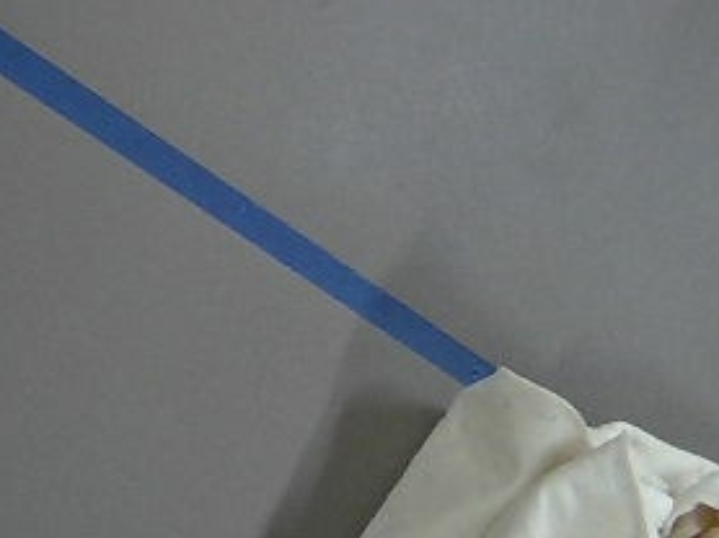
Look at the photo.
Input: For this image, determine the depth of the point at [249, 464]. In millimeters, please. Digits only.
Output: 327
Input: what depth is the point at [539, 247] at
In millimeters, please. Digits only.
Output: 377
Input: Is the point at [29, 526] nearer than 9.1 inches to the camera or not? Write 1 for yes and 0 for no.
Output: 0
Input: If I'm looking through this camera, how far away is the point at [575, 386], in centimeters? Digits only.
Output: 38.5
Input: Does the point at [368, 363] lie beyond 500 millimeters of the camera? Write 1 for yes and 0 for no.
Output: 0
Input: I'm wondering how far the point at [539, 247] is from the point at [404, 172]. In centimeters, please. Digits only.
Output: 5.3
